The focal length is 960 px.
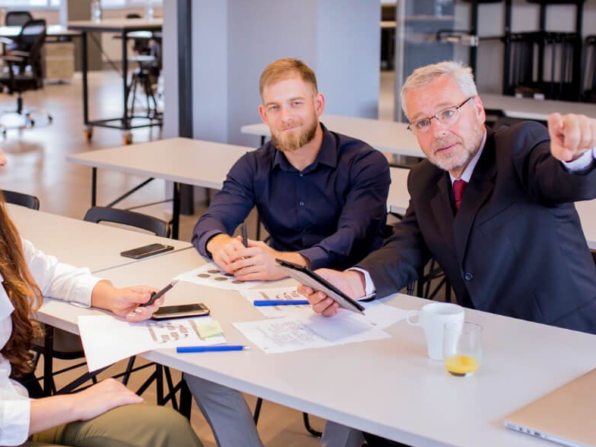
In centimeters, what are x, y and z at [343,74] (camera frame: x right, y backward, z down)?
(33, -686, -107)

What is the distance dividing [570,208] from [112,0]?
17823mm

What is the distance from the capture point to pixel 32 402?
2152 millimetres

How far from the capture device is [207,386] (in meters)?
2.76

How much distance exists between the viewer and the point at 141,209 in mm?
7398

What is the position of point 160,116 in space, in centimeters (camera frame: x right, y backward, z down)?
(-160, -1108, -125)

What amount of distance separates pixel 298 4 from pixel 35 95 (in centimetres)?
890

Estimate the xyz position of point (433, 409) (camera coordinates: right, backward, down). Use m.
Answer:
(0.27, -1.99, 0.37)

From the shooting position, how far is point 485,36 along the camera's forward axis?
10591mm

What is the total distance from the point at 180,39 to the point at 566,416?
5229mm

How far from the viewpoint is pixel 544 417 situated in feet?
6.28

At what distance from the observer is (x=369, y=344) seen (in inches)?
93.9

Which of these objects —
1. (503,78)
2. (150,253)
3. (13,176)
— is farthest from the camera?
(503,78)

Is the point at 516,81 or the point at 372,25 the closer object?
the point at 372,25

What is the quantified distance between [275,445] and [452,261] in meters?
1.17

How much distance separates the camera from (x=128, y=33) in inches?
455

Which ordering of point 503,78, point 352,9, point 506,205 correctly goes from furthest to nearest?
point 503,78
point 352,9
point 506,205

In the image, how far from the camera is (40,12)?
61.4ft

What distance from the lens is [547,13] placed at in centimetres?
1020

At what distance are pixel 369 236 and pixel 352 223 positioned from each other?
0.10m

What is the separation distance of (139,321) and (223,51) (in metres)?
4.65

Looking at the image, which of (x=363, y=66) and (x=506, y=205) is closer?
(x=506, y=205)

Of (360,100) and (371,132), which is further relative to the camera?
(360,100)
